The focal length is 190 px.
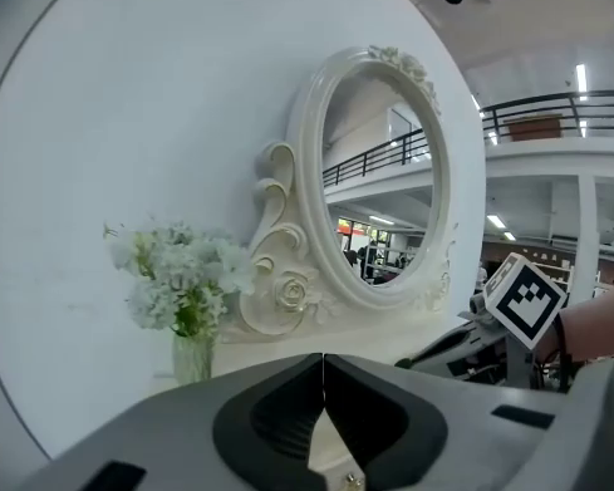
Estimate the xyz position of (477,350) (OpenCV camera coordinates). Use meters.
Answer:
(0.171, 0.104, 0.131)

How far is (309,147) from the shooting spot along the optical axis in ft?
0.954

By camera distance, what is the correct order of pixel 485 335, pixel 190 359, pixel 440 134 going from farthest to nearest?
pixel 440 134 → pixel 190 359 → pixel 485 335

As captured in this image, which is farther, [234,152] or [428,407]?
[234,152]

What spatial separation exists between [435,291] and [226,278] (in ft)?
1.966

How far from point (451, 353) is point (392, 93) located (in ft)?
2.016

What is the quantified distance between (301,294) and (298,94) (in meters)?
0.366

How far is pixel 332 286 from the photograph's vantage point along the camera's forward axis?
34.8 cm

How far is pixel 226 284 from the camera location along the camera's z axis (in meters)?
0.177

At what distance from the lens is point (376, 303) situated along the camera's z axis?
38.8 cm

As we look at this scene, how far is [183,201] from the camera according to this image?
276mm

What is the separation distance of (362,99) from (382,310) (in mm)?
511

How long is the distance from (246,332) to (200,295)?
0.496 feet

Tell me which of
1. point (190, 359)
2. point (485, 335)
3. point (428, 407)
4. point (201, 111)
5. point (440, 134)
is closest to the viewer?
point (428, 407)

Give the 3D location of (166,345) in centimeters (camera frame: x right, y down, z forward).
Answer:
(-25.1, 17.0, 26.8)

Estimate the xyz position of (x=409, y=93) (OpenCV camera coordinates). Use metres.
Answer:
(0.290, -0.456, 0.436)

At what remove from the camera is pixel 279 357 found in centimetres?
26.7

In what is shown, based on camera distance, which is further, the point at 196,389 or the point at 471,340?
the point at 471,340

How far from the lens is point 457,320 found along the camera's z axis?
19.28 inches

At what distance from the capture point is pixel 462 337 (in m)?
0.179

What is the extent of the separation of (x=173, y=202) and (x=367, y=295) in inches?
15.45

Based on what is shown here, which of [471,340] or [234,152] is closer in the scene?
[471,340]

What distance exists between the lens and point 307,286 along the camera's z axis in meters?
0.319
